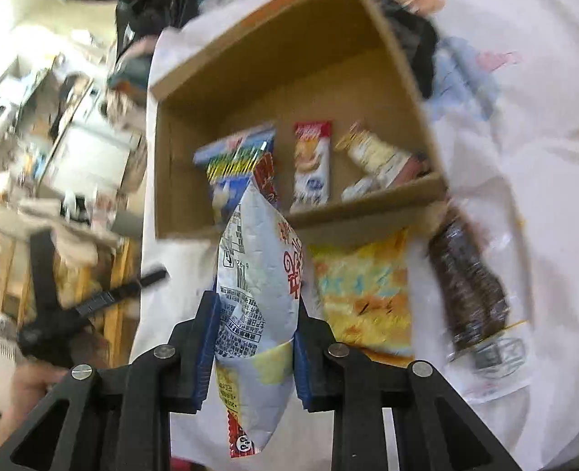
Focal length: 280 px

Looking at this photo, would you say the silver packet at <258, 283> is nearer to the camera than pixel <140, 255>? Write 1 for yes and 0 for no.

1

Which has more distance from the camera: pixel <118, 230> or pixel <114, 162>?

Pixel <114, 162>

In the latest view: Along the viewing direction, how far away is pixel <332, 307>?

Approx. 0.19 meters

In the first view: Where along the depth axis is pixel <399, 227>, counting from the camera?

Approx. 0.22 meters

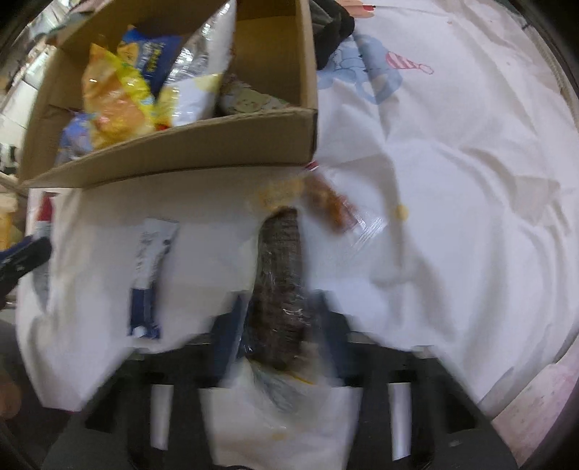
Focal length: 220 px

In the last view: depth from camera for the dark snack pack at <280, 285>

Approx. 0.12 meters

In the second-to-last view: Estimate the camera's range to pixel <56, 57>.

Approx. 1.73 meters

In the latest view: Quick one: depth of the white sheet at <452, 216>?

Approx. 0.13 meters

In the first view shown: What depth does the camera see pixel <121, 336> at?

Approx. 1.25 meters

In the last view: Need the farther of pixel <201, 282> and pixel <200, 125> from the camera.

Pixel <201, 282>

